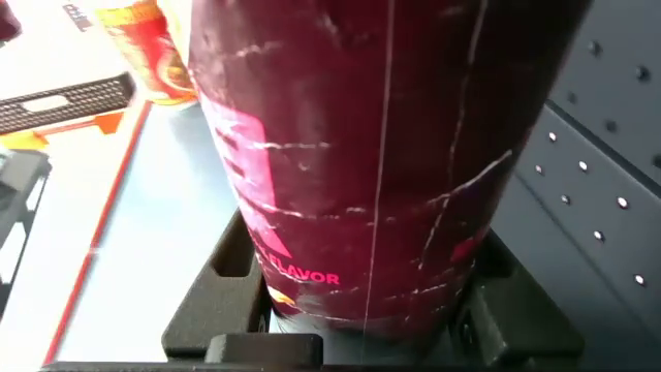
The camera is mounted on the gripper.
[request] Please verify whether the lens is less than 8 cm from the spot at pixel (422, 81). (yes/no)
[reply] Yes
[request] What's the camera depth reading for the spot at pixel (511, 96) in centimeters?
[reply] Around 4.4 cm
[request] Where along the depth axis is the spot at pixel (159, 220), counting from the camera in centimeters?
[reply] Around 26.4 cm
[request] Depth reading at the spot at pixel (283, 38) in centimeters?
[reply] Around 3.7 cm
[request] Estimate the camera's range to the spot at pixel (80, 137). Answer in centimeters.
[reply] Around 65.7 cm
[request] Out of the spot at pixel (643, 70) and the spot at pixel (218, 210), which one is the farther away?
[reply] The spot at pixel (218, 210)
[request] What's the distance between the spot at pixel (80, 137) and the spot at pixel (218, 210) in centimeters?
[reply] Around 57.0 cm
